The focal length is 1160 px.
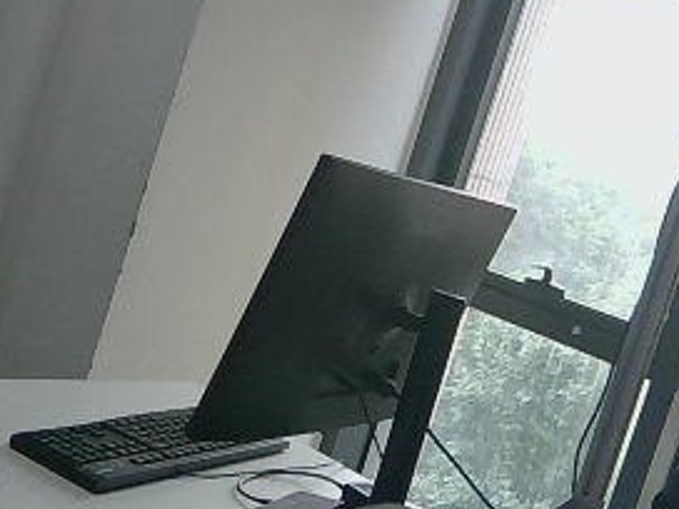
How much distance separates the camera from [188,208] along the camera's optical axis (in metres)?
2.656

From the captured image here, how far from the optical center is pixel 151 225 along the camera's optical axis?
2578 mm

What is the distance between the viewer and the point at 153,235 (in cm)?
259.4

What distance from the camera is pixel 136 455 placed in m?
1.450

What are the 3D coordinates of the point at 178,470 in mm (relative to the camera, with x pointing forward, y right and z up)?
(1471, -203, -272)

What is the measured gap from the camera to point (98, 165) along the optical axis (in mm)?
2604

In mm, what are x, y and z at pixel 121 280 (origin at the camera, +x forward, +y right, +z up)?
(2552, -481, -57)

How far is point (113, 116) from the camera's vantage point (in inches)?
101.99

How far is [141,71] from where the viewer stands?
2558mm

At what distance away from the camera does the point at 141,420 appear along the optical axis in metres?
1.593

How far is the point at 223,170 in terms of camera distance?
8.888ft

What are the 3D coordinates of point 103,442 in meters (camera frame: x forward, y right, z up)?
(1.449, -0.294, -0.234)
